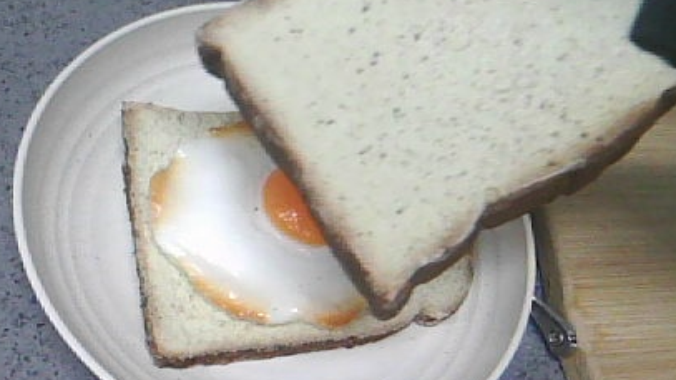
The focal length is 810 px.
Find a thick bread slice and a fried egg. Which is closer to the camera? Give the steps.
Thick bread slice: pixel (440, 78), depth ≈ 23.2 cm
Fried egg: pixel (236, 224), depth ≈ 29.8 cm
Compare the depths: 23.2 < 29.8
Closer to the camera: thick bread slice
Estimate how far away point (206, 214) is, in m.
0.297
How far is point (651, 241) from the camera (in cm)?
35.5
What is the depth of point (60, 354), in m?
0.288
